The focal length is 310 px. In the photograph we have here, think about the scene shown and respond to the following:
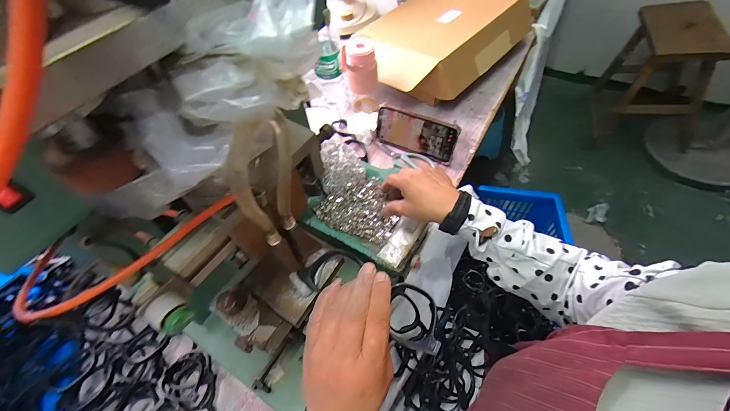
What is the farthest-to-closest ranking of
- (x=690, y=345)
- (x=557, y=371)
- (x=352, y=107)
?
(x=352, y=107), (x=557, y=371), (x=690, y=345)

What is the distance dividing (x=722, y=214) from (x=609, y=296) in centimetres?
165.8

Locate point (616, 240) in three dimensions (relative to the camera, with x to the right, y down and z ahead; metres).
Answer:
(1.061, 0.149, 1.309)

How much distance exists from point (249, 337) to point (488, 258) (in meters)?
0.300

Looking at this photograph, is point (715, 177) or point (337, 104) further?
point (715, 177)

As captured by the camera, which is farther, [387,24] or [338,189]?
[387,24]

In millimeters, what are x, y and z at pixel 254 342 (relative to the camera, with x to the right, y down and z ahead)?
(-96, 119, 269)

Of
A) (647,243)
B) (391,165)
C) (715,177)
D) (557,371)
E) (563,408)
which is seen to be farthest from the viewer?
(715,177)

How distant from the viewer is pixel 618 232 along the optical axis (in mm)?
1330

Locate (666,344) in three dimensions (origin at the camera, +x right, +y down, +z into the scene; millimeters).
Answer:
(202, 93, 207)

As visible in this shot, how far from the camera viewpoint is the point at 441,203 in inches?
15.51

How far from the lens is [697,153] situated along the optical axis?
1.465 metres

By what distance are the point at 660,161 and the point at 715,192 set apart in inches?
9.64

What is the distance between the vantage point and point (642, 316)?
24.3cm

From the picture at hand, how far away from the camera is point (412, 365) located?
1.437 ft

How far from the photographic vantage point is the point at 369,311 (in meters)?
0.250

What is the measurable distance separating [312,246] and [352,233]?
152 mm

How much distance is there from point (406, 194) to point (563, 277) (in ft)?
0.691

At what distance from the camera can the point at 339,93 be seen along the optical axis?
73.7cm

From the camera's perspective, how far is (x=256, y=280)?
30.2cm

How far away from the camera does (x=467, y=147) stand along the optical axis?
63.8 centimetres

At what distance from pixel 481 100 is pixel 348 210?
458 millimetres

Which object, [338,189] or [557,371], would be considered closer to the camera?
[557,371]
